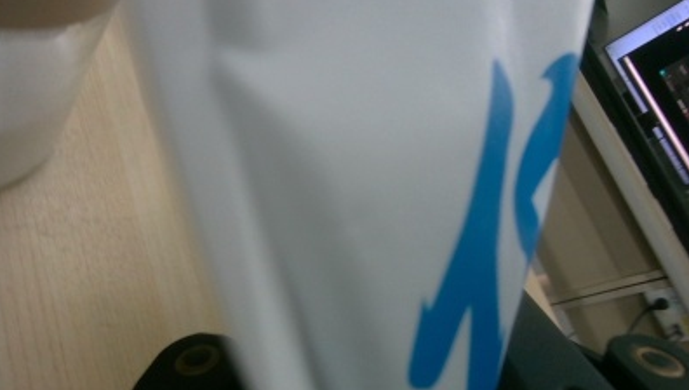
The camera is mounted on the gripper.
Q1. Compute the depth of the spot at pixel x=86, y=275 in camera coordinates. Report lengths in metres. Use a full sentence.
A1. Along the camera's viewing axis, the spot at pixel x=86, y=275 is 0.126 metres out.

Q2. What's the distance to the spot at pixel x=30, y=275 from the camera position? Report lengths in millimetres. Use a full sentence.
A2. The spot at pixel x=30, y=275 is at a depth of 116 millimetres.

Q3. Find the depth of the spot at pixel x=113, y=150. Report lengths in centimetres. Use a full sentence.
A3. The estimated depth of the spot at pixel x=113, y=150 from the camera is 15.2 centimetres.

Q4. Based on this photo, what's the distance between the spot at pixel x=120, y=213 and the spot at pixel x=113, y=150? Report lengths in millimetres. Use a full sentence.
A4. The direct distance between the spot at pixel x=120, y=213 and the spot at pixel x=113, y=150 works out to 27 millimetres.

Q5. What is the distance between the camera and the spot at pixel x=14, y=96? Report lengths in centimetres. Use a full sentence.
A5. The distance between the lens and the spot at pixel x=14, y=96 is 9.0 centimetres.

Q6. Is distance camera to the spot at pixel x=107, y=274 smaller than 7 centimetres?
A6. No.

